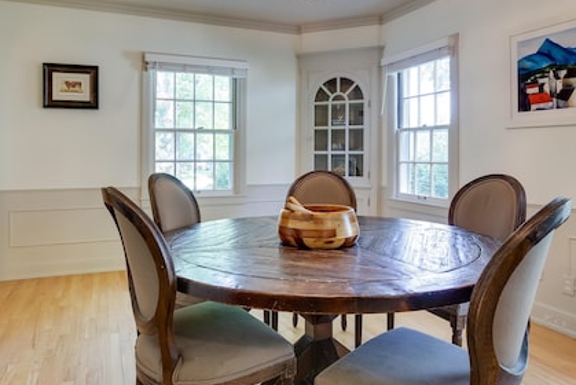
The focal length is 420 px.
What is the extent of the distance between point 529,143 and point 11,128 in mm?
4126

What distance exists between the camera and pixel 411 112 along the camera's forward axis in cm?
416

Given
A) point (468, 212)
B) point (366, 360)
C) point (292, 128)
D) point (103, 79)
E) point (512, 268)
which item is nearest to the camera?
point (512, 268)

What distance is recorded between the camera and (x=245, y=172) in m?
4.49

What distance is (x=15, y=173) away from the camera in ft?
11.6

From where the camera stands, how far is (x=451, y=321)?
2.07 metres

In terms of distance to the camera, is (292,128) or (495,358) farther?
(292,128)

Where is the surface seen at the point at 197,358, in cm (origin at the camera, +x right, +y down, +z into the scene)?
(-30, 53, 140)

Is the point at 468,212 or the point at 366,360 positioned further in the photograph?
the point at 468,212

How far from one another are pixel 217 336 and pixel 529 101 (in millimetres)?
2660

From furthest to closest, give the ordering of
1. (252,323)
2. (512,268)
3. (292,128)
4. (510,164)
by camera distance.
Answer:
(292,128) > (510,164) > (252,323) > (512,268)

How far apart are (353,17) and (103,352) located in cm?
377

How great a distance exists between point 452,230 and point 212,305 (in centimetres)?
122

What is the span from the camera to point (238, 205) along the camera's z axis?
4492mm

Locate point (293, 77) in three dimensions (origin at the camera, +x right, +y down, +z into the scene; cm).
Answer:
(5, -129, 465)

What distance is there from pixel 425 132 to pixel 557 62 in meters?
1.30

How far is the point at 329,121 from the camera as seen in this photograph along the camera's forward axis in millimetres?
4644

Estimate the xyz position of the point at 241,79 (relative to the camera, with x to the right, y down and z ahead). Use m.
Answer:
(-0.51, -1.21, 4.37)

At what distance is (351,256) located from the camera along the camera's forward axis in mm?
1629

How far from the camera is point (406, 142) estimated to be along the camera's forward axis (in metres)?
4.24

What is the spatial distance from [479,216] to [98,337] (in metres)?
2.32

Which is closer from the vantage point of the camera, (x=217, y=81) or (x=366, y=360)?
(x=366, y=360)

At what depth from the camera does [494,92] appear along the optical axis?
328cm
